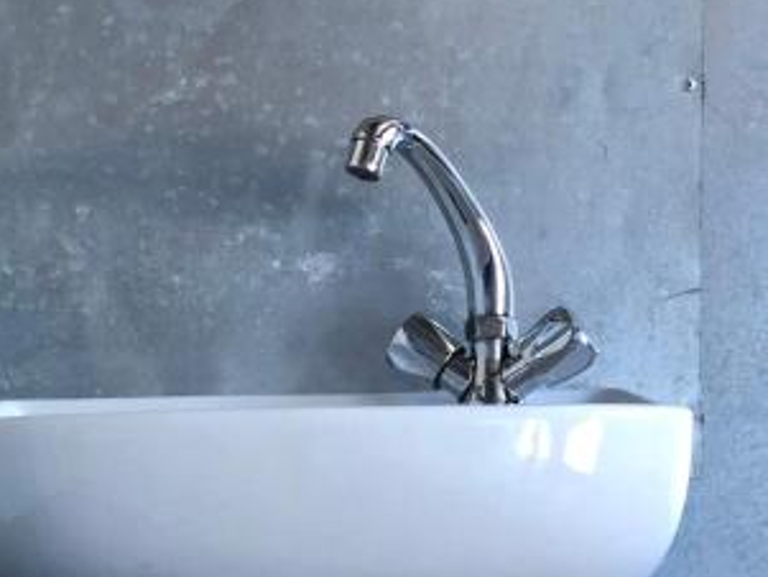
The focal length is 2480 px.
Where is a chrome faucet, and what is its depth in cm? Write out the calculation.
Position in the image: (486, 289)
Edges: (381, 118), (524, 394)
Span in the image = √((524 - 381)² + (394 - 118)²) = 311 px
True span ≈ 19.8 cm
Depth = focal length · true span / span in the image = 2480 · 19.8 / 311 = 157.9 cm
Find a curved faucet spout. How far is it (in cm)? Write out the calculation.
Position in the image: (463, 233)
Edges: (389, 118), (506, 397)
Span in the image = √((506 - 389)² + (397 - 118)²) = 303 px
True span ≈ 19.1 cm
Depth = focal length · true span / span in the image = 2480 · 19.1 / 303 = 156.3 cm
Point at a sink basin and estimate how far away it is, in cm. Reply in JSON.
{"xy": [312, 522], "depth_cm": 133.7}
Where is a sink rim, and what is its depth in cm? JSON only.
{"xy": [302, 404], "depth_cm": 162.9}
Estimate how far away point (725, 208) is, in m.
1.681
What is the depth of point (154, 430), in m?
1.337
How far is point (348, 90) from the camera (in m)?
1.646
